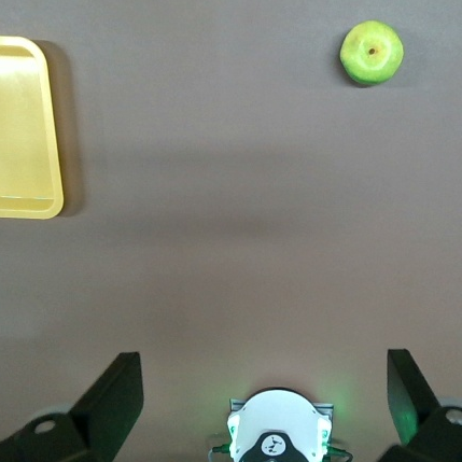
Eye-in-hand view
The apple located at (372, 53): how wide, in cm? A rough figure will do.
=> 8 centimetres
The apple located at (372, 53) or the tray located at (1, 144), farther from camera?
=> the tray
